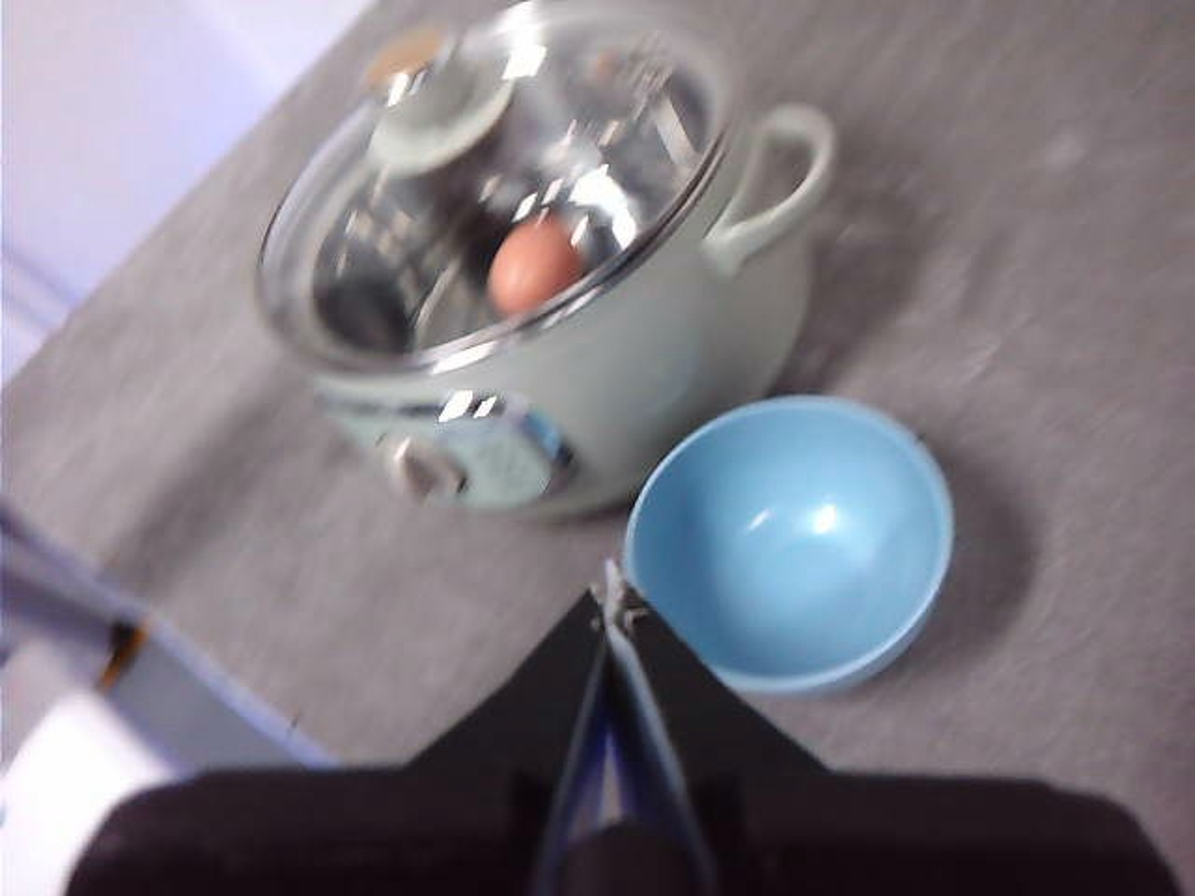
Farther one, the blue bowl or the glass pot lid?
glass pot lid
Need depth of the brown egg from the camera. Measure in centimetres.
41.3
